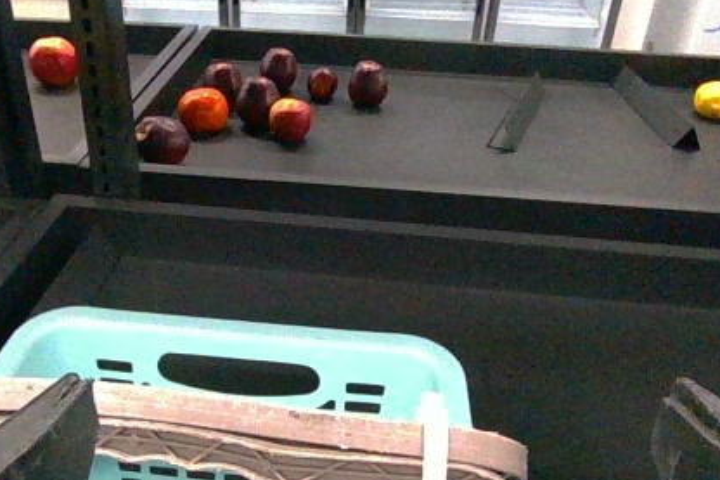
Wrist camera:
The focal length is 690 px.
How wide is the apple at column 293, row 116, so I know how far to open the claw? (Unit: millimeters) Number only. 71
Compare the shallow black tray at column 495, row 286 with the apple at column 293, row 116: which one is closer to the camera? shallow black tray
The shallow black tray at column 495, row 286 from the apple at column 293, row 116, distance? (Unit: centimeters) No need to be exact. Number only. 51
